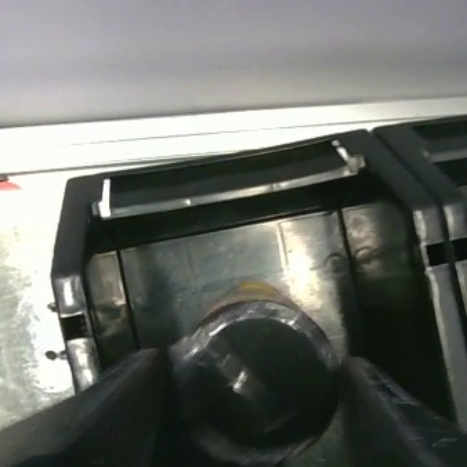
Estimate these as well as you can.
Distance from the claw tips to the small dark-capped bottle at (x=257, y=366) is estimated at 0.5 inches.
